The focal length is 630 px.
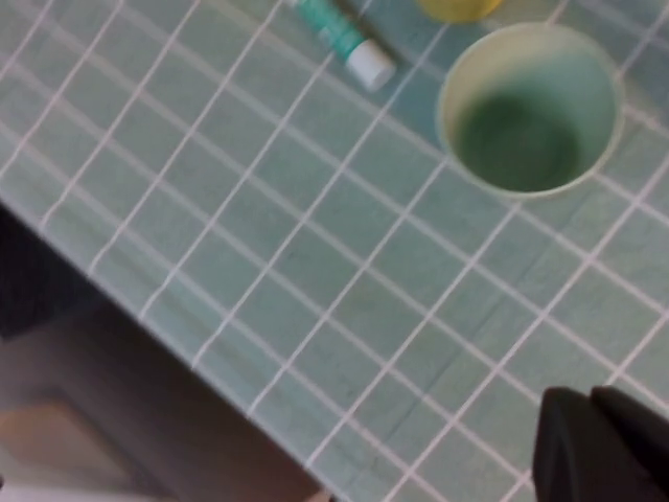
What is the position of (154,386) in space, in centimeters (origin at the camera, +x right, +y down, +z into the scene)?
(-12.6, 9.2, 46.2)

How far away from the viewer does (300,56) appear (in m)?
0.395

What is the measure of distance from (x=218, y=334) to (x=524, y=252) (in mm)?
191

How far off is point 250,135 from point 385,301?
0.444 feet

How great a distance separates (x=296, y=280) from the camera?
389 millimetres

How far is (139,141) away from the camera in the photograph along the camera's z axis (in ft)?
1.371

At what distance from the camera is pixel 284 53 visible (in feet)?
1.305

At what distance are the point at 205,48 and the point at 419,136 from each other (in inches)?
5.96

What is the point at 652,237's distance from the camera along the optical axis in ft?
1.144

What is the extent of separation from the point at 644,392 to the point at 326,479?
18.4cm

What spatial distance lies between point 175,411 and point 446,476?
20.2cm

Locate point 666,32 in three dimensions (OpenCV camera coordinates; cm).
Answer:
(19.1, -12.8, 35.6)

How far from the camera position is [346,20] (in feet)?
1.248

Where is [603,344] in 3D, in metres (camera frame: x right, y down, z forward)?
(0.151, 0.046, 0.347)

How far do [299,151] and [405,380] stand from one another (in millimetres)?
154

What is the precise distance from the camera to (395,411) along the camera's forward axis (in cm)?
37.1

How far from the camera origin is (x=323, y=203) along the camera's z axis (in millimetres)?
387

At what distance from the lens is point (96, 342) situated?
474mm
